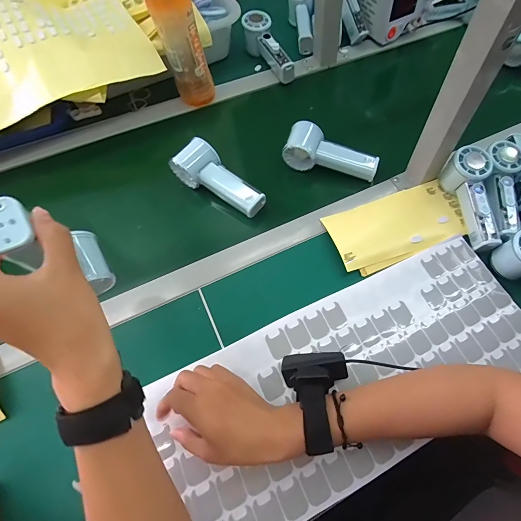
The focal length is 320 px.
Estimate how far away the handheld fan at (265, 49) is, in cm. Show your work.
Edge pixels: (247, 11), (284, 84)
True span: about 16.2 cm
Span in pixels = sqrt((284 - 247)^2 + (84 - 11)^2) = 82 px
Distance = focal length * true span / span in pixels = 320 * 16.2 / 82 = 63.2 cm
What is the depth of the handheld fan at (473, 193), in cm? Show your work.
Edge pixels: (466, 145), (478, 251)
True span: about 16.1 cm
Span in pixels = sqrt((478 - 466)^2 + (251 - 145)^2) = 107 px
Distance = focal length * true span / span in pixels = 320 * 16.1 / 107 = 48.1 cm
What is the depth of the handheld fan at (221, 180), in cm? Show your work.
Edge pixels: (181, 150), (254, 216)
True span: about 15.2 cm
Span in pixels = sqrt((254 - 181)^2 + (216 - 150)^2) = 98 px
Distance = focal length * true span / span in pixels = 320 * 15.2 / 98 = 49.6 cm
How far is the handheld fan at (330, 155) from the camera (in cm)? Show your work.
Edge pixels: (287, 139), (374, 177)
True span: about 15.2 cm
Span in pixels = sqrt((374 - 287)^2 + (177 - 139)^2) = 95 px
Distance = focal length * true span / span in pixels = 320 * 15.2 / 95 = 51.2 cm
